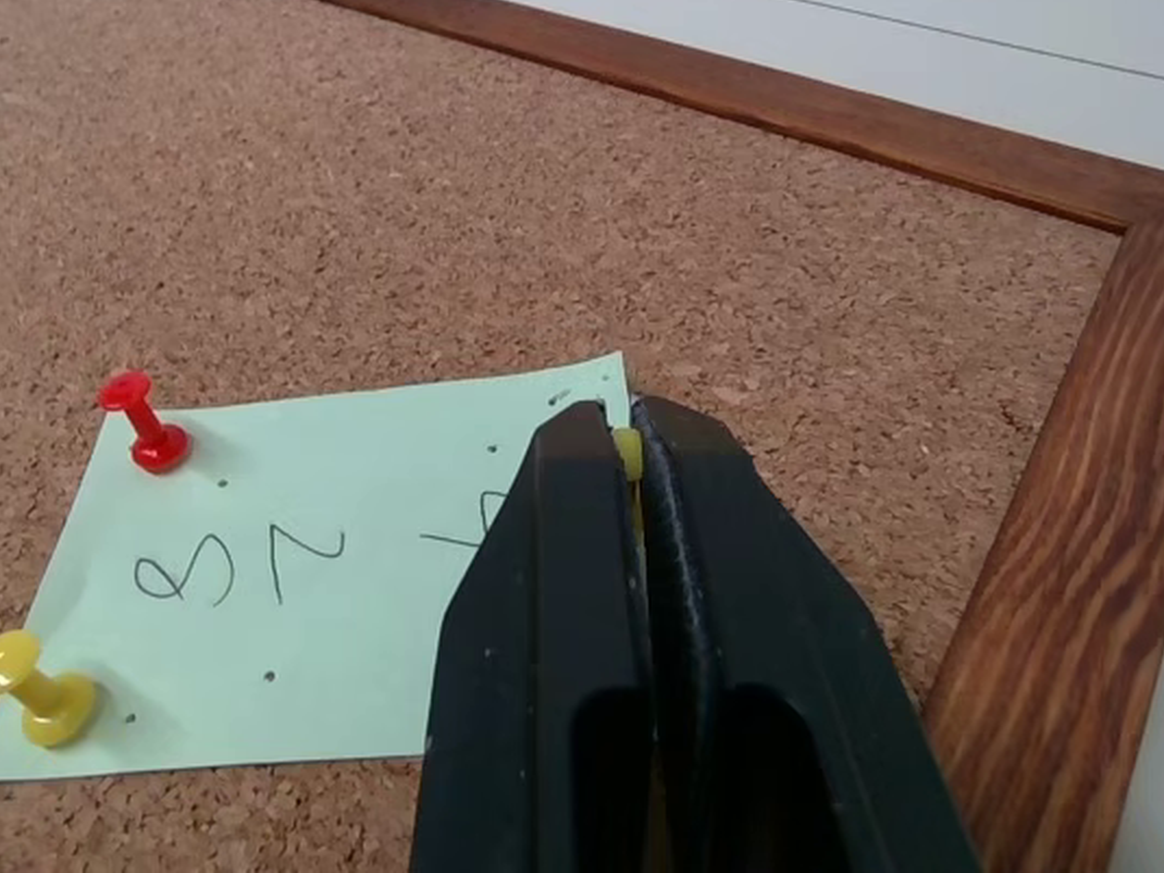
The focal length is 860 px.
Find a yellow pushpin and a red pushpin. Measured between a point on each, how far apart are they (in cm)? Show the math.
Yellow pushpin: at (57, 699), depth ≈ 9.1 cm
Red pushpin: at (159, 449), depth ≈ 11.5 cm
Offset across the image ≈ 2.4 cm
Depth offset = 11.5 - 9.1 = 2.4 cm
Distance = √(offset across the image² + depth offset²) = √(2.4² + 2.4²) = 3.4 cm
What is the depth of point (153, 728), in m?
0.092
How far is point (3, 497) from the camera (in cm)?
11.5
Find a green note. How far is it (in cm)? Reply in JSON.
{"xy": [251, 599], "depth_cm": 10.2}
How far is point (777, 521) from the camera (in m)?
0.075
